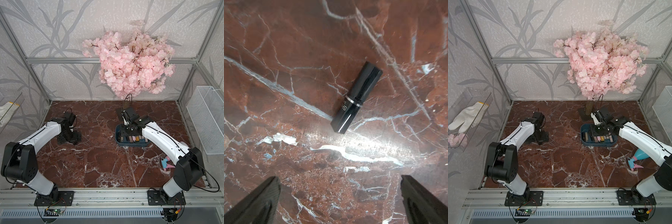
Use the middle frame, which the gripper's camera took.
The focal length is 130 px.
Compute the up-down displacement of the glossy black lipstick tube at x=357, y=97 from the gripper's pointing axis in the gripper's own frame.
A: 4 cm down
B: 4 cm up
B
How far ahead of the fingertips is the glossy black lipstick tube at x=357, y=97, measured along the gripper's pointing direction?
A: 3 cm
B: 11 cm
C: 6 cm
C
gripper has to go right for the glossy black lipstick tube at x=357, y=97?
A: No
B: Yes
B
